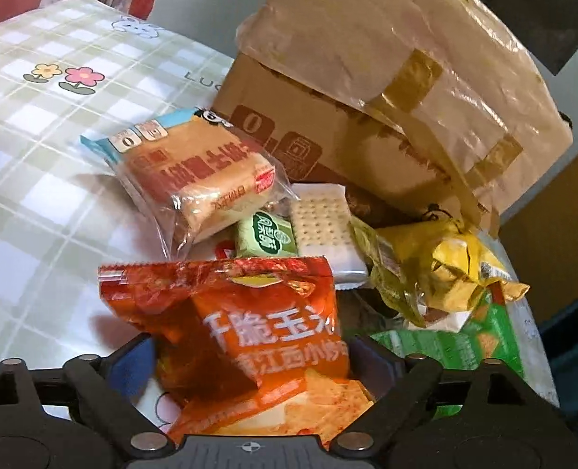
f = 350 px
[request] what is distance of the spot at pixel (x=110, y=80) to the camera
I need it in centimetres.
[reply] 28.6 centimetres
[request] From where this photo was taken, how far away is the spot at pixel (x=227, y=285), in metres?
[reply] 0.138 metres
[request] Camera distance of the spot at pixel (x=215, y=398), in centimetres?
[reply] 12.0 centimetres
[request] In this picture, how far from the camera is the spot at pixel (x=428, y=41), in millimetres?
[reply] 208 millimetres
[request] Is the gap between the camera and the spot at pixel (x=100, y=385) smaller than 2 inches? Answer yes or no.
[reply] no
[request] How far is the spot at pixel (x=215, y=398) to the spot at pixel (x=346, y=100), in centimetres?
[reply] 21.8 centimetres
